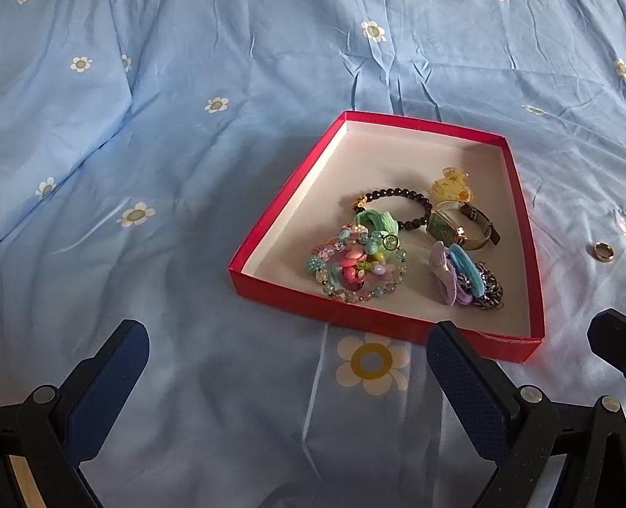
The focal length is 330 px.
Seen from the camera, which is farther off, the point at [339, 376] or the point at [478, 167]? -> point at [478, 167]
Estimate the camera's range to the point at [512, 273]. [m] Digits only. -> 0.227
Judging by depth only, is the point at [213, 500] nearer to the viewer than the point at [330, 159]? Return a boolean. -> true
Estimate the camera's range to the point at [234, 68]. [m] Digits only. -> 0.565
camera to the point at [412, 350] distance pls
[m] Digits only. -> 0.198
